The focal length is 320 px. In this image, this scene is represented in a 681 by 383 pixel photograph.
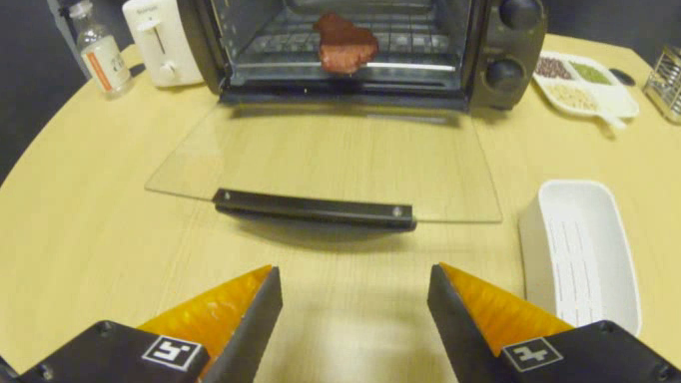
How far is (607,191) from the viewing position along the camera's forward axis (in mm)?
182

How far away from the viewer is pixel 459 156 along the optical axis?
0.281 meters

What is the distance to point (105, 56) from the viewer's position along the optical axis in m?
0.341

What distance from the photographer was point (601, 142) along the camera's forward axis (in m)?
0.269

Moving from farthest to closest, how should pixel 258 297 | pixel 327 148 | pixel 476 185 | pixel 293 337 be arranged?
pixel 327 148 > pixel 476 185 > pixel 293 337 > pixel 258 297

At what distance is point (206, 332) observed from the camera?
0.095 m

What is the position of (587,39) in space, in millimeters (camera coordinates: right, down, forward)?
(557, -367, 477)

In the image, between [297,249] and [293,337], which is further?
[297,249]

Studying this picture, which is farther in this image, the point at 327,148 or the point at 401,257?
the point at 327,148

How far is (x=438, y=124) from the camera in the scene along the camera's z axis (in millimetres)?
310

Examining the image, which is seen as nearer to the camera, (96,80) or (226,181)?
(226,181)

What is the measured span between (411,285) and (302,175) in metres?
0.143

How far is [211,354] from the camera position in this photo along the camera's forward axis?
8.3cm

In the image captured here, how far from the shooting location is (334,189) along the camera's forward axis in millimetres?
269

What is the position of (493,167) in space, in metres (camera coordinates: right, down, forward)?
(0.139, -0.022, 0.269)

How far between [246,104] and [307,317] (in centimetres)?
25.9

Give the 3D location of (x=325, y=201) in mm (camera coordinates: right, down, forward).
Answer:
(-10, 8, 205)

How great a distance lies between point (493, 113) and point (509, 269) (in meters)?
0.205

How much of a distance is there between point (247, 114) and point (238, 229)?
0.167 metres

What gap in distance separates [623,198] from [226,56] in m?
0.441

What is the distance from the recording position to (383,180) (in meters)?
0.272

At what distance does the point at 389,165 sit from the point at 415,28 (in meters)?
0.238

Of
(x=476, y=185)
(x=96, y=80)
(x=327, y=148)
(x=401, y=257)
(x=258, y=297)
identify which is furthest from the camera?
(x=96, y=80)
